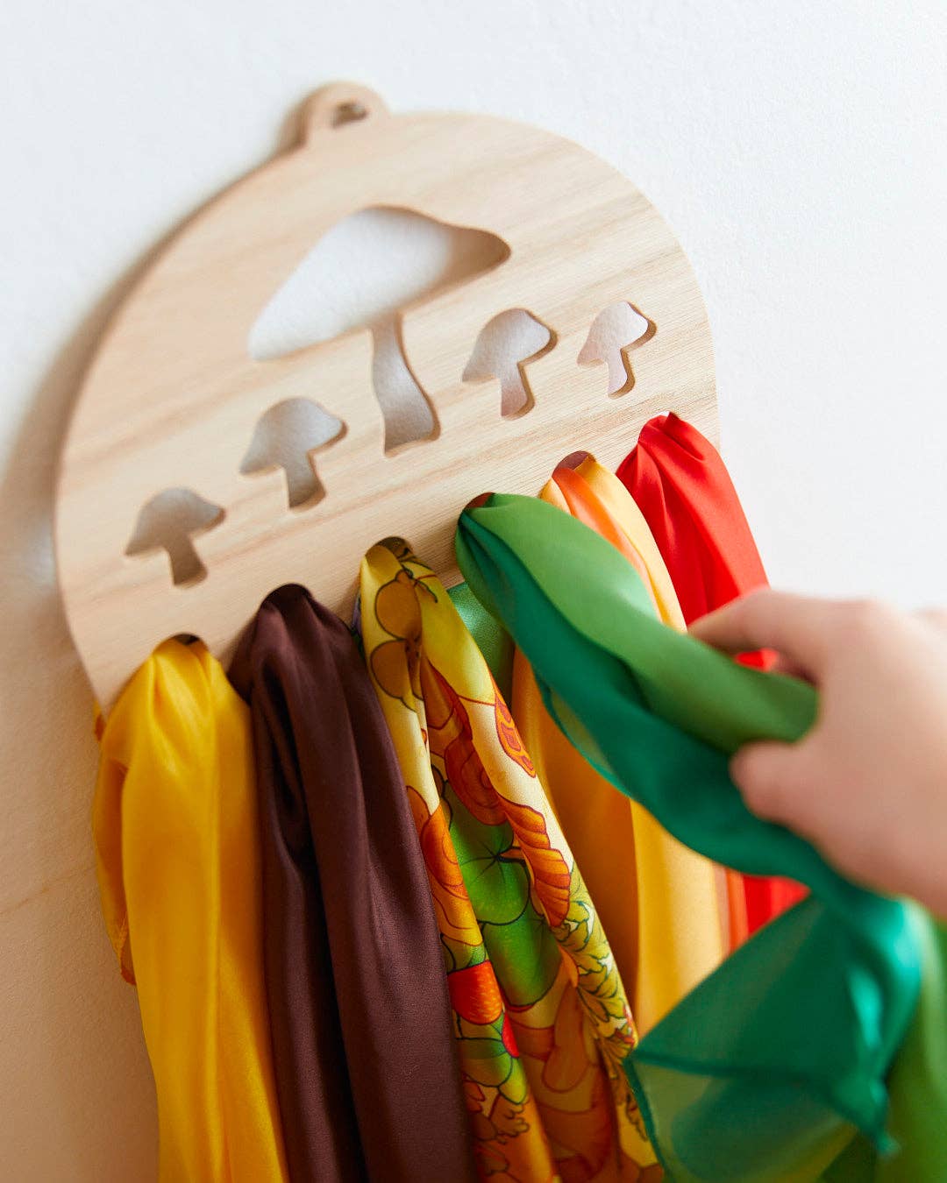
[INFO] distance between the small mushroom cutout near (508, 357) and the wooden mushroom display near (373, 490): 7.9 centimetres
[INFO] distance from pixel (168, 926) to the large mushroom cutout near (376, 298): 23.0 centimetres
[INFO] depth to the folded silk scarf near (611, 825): 66.2 centimetres
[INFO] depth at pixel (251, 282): 56.3 centimetres
